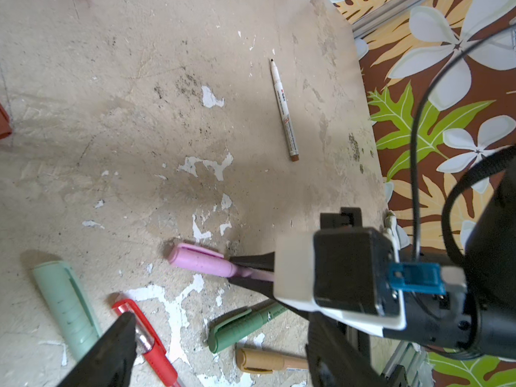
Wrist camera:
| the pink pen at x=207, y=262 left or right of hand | Left |
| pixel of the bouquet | Not in the image |
